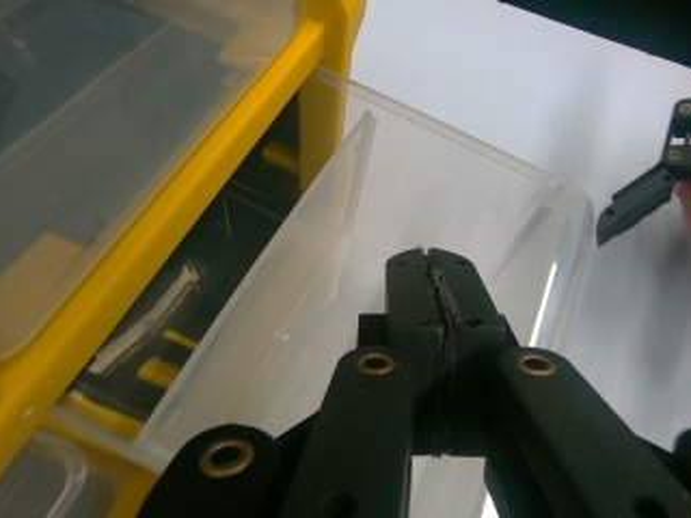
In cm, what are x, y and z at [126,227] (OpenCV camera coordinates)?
(-4.4, -0.6, 9.9)

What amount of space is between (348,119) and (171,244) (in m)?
0.080

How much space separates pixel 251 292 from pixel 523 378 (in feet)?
0.238

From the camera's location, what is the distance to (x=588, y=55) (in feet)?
1.125

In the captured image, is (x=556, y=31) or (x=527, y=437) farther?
(x=556, y=31)

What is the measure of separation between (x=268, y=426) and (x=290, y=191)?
4.03 inches

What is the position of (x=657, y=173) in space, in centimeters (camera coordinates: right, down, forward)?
(13.7, -3.8, 19.4)

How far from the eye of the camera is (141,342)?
0.653ft

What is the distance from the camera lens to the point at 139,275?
10.1cm

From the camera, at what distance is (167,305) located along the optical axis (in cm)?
20.9

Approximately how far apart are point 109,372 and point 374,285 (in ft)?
0.394

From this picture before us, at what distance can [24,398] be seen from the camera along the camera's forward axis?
0.084 meters

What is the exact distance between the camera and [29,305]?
0.087m

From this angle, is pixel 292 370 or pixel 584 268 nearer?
pixel 292 370

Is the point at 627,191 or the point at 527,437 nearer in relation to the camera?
the point at 527,437

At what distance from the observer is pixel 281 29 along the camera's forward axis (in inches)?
5.24

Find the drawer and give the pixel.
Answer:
(445, 203)

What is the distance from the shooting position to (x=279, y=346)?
215 millimetres
